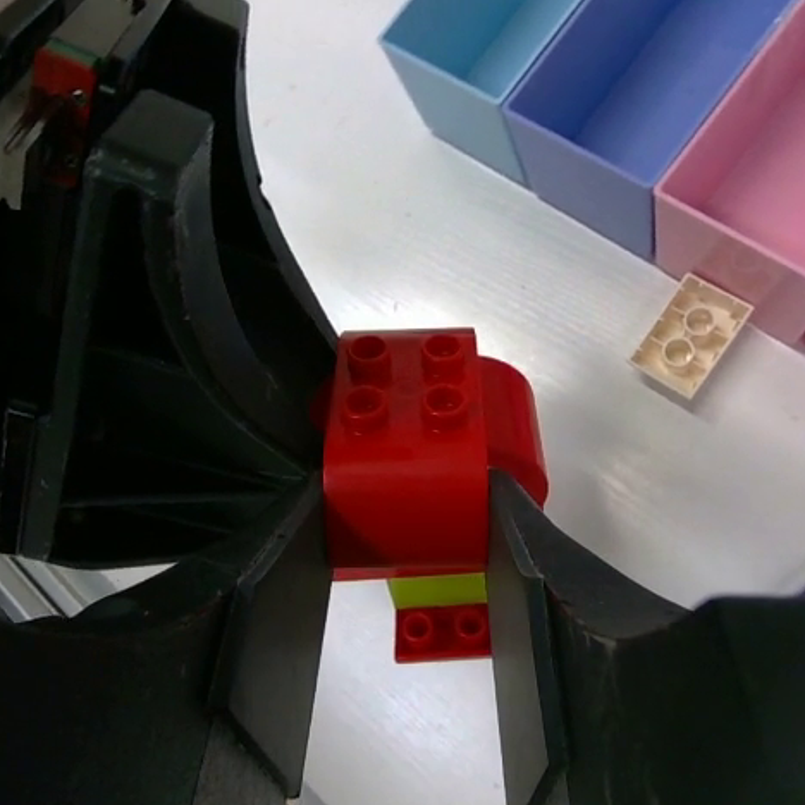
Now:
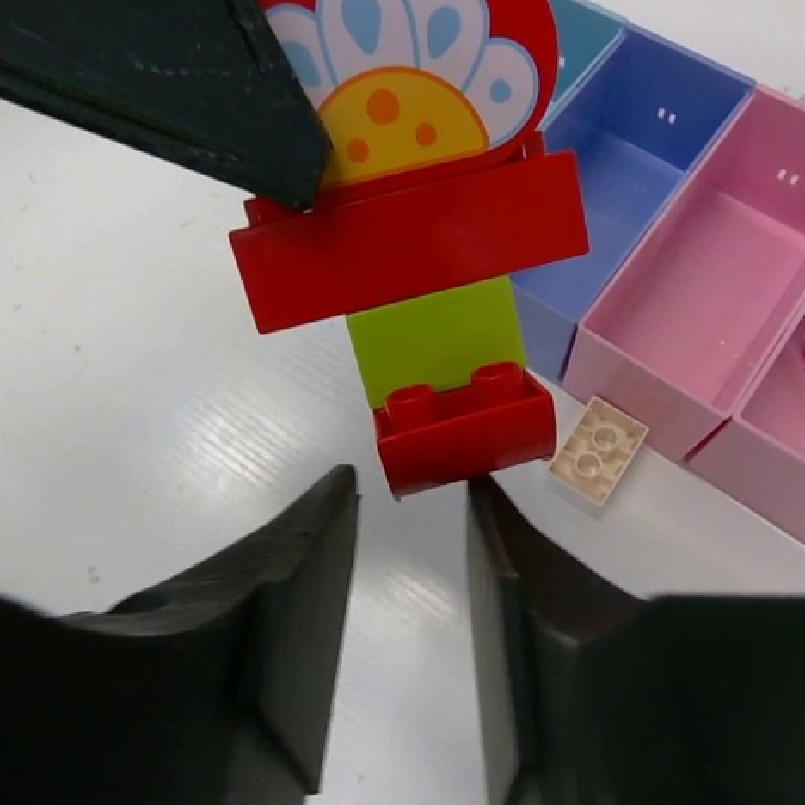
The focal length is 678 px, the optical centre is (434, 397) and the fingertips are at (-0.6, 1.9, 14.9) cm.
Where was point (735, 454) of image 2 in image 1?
out of view
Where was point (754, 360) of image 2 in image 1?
out of view
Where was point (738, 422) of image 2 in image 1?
out of view
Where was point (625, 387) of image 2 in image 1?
[725, 260]
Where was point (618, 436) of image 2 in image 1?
[716, 317]
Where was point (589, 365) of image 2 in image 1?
[679, 237]
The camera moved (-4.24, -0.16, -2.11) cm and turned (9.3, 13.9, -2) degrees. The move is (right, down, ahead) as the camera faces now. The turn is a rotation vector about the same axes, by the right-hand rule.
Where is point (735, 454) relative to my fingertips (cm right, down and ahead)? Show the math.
Same point in image 1: out of view, so can't triangulate
Depth by eye ~ 30.0 cm
Right of the camera = (x - centre x) * depth / focal length = (735 - 434) * 30.0 / 678 = 13.3 cm
Down from the camera = (y - centre y) * depth / focal length = (454 - 397) * 30.0 / 678 = 2.5 cm
From the fingertips = (right, down, depth) - fingertips = (13.3, 2.5, 30.0) - (-0.6, 1.9, 14.9) = (13.9, 0.6, 15.1) cm
Is that point where the fingertips would close? no
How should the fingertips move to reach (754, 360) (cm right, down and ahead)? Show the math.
Same point in image 1: out of view, so can't triangulate
Depth by eye ~ 30.1 cm
Right of the camera = (x - centre x) * depth / focal length = (754 - 434) * 30.1 / 678 = 14.2 cm
Down from the camera = (y - centre y) * depth / focal length = (360 - 397) * 30.1 / 678 = -1.6 cm
From the fingertips = (right, down, depth) - fingertips = (14.2, -1.6, 30.1) - (-0.6, 1.9, 14.9) = (14.8, -3.5, 15.2) cm
Is that point where the fingertips would close? no
